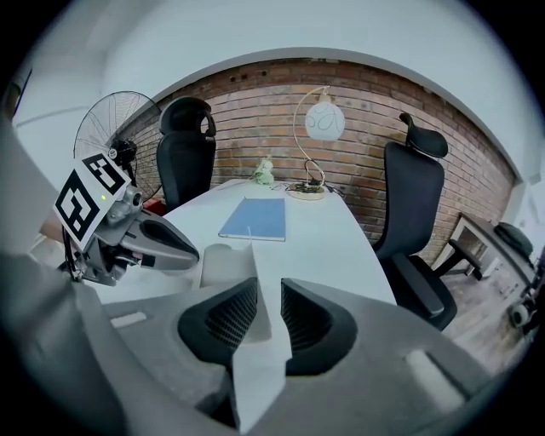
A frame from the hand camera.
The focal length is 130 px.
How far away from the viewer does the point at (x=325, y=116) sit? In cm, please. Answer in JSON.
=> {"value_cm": 30.5}
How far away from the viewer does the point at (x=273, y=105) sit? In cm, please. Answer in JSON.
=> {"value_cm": 56.9}
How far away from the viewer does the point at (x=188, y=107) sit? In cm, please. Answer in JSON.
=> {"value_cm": 36.8}
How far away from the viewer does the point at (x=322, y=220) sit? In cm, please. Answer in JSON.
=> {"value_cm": 33.6}
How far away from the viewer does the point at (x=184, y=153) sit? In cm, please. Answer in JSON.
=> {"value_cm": 39.1}
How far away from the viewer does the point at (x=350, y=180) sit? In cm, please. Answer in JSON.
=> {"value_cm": 64.0}
